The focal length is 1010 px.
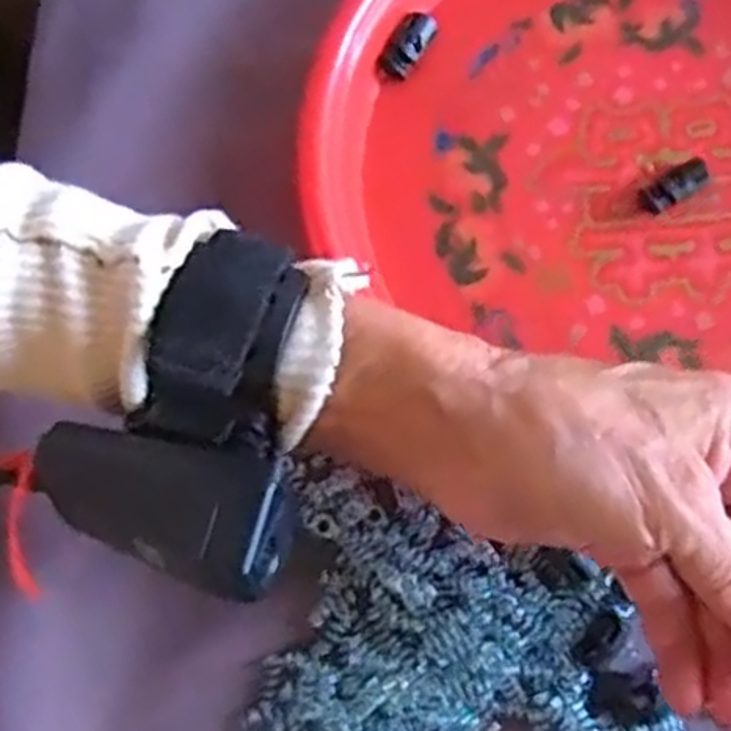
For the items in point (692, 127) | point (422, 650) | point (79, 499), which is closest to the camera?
point (79, 499)

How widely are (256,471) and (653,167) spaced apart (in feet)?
0.673

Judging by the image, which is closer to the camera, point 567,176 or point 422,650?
point 422,650

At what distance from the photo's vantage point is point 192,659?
13.83 inches

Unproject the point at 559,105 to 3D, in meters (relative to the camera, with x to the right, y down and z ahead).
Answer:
(0.078, -0.104, 0.392)

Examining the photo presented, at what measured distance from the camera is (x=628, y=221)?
0.376 meters

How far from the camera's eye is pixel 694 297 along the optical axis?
36.9 centimetres

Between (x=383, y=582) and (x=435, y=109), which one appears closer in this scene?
(x=383, y=582)

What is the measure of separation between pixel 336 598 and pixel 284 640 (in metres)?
0.023

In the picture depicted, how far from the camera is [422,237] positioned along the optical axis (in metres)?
0.387

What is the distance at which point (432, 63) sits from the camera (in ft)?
1.306

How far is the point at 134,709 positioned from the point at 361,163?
0.209 metres

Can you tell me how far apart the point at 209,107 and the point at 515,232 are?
143mm

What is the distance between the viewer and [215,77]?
42.1cm

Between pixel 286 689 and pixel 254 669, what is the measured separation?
1.3cm

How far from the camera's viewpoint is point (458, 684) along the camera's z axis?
34.2cm

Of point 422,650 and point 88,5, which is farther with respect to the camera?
point 88,5

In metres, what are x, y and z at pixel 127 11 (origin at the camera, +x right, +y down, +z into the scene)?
(-0.097, -0.145, 0.410)

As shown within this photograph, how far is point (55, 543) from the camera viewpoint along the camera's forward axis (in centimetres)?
35.1

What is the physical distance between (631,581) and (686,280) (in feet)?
0.404

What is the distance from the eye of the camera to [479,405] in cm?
26.1

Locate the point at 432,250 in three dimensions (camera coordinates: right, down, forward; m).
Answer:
(0.026, -0.045, 0.385)

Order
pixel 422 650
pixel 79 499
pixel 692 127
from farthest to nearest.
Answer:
1. pixel 692 127
2. pixel 422 650
3. pixel 79 499
